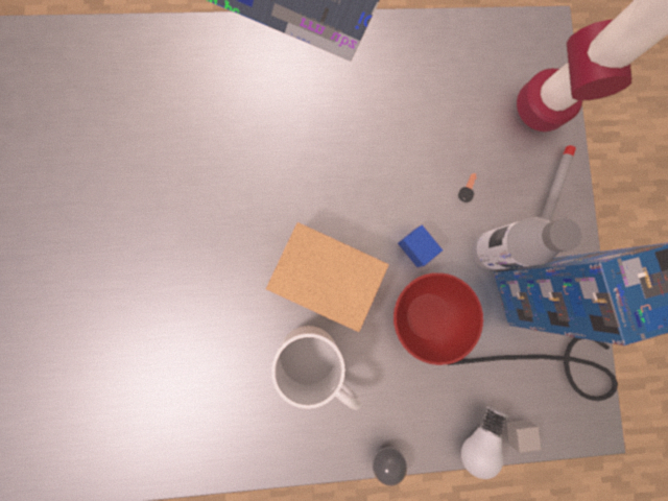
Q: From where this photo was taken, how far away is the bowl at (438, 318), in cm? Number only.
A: 51.2
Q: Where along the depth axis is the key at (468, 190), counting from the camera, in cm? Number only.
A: 53.1
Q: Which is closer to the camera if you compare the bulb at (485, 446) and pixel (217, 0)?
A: pixel (217, 0)
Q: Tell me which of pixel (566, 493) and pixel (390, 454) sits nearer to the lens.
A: pixel (390, 454)
